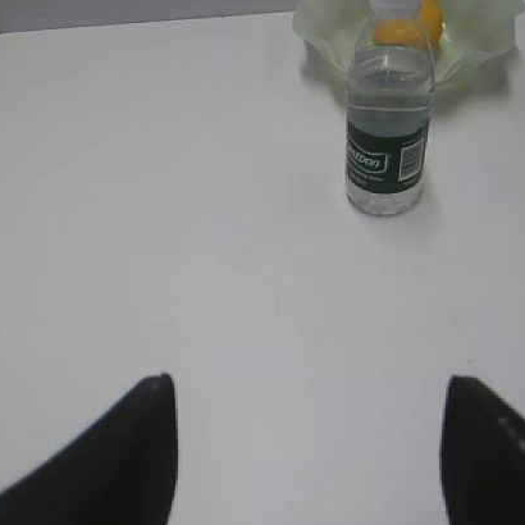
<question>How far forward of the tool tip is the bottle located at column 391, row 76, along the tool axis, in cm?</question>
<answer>roughly 31.1 centimeters</answer>
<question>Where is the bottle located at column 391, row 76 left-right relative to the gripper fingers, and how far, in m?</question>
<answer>right 0.057 meters</answer>
